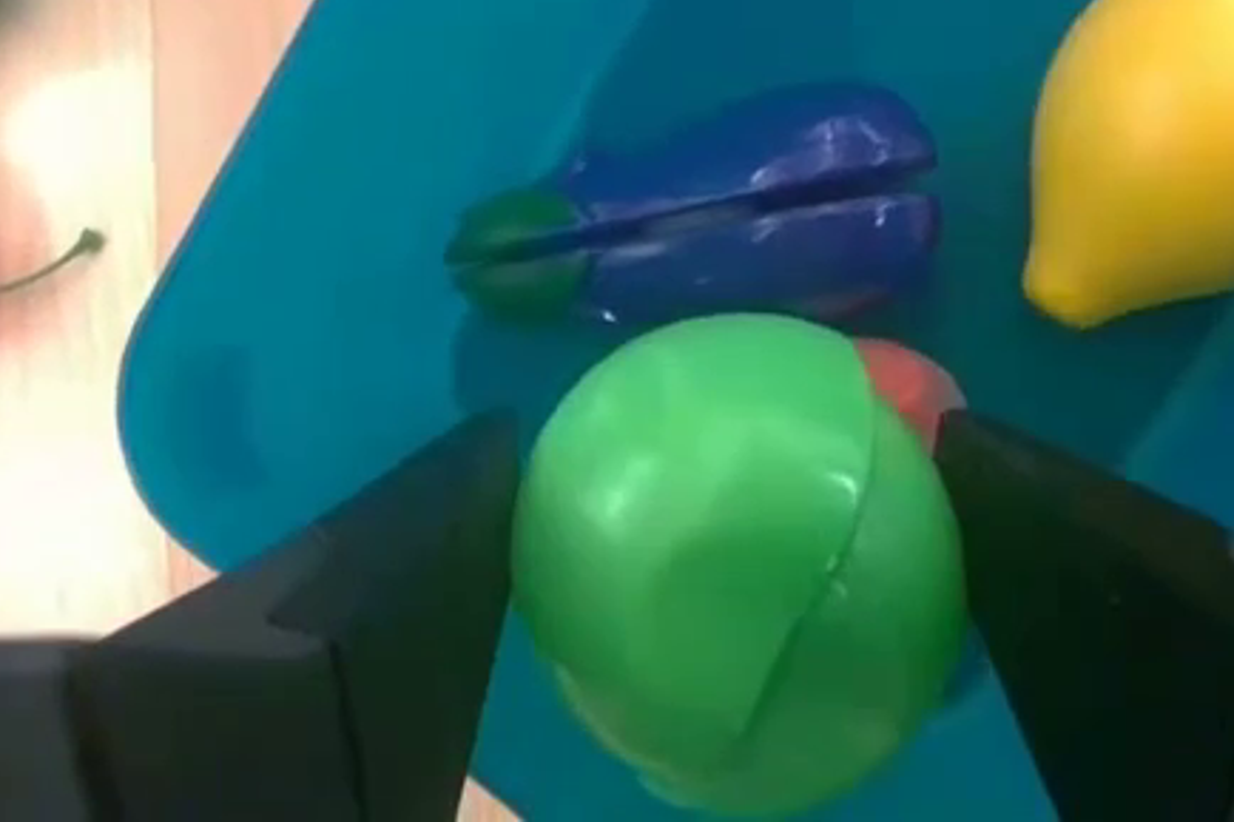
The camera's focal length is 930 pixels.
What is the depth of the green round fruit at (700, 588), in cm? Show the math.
Actual span ≈ 4.1 cm
Opposite edges: (551, 672), (930, 459)
Span in the image = √((930 - 551)² + (672 - 459)²) = 435 px
Distance = focal length × actual span / span in the image = 930 × 4.1 / 435 = 8.8 cm
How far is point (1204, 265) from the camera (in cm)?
11.7
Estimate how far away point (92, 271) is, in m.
0.195
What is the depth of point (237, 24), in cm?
18.8
